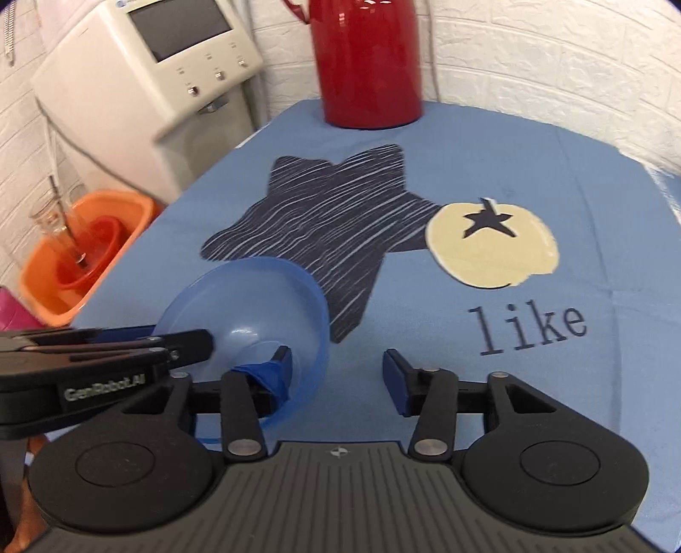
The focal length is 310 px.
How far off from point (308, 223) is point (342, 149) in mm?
126

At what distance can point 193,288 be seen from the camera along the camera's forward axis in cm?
15.4

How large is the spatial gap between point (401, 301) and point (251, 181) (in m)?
0.207

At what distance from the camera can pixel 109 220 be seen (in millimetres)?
515

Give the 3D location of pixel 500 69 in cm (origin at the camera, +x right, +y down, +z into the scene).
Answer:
(22.0, -28.6, 32.7)

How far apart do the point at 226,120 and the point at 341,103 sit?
0.802 ft

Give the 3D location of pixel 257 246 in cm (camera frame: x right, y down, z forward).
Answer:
(-6.5, -2.3, 24.2)

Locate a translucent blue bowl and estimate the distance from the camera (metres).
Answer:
(251, 306), 0.162 metres

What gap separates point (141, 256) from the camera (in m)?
0.258

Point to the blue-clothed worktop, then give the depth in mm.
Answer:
(510, 161), 285 mm

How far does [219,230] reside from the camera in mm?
263

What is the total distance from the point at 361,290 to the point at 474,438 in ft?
0.374

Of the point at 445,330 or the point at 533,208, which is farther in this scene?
the point at 533,208

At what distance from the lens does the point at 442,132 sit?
337mm

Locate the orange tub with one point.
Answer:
(44, 283)

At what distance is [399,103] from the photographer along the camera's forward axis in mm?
340

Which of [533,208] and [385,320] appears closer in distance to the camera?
[385,320]

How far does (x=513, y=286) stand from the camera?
189 mm

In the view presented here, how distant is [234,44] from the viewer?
14.60 inches

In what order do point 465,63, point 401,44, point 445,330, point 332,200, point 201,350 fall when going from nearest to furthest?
1. point 201,350
2. point 445,330
3. point 332,200
4. point 401,44
5. point 465,63
